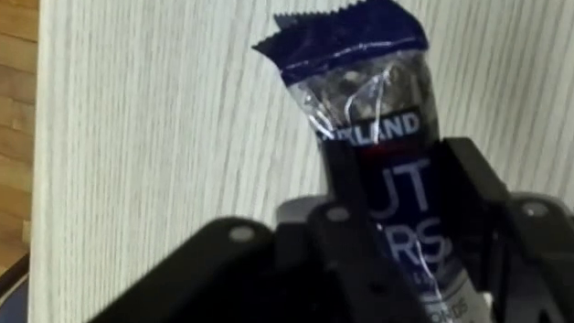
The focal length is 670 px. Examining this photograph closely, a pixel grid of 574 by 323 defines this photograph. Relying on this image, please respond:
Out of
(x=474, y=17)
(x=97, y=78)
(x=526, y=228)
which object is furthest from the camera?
(x=97, y=78)

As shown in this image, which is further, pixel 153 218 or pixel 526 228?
pixel 153 218

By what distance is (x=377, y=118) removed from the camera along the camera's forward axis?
6.30 inches

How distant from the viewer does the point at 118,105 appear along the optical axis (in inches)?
11.91

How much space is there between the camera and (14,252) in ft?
4.150

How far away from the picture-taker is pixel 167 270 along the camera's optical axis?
0.112m

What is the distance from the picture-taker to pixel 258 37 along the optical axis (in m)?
0.271

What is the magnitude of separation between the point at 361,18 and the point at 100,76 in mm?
173

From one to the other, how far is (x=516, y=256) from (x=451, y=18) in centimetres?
14.7

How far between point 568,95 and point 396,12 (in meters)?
0.104

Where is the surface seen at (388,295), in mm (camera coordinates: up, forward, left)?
(-19, 98, -15)

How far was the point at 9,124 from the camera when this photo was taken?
1.194 metres

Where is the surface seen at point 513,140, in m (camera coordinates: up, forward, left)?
(0.008, 0.246, -0.082)

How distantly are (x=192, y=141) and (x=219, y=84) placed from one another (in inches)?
1.15

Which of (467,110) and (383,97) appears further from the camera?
(467,110)

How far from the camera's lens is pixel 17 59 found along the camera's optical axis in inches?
45.31

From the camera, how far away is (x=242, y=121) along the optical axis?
28.3cm

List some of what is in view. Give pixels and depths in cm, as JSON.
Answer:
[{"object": "nut bar", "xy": [363, 87], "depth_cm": 15.9}]
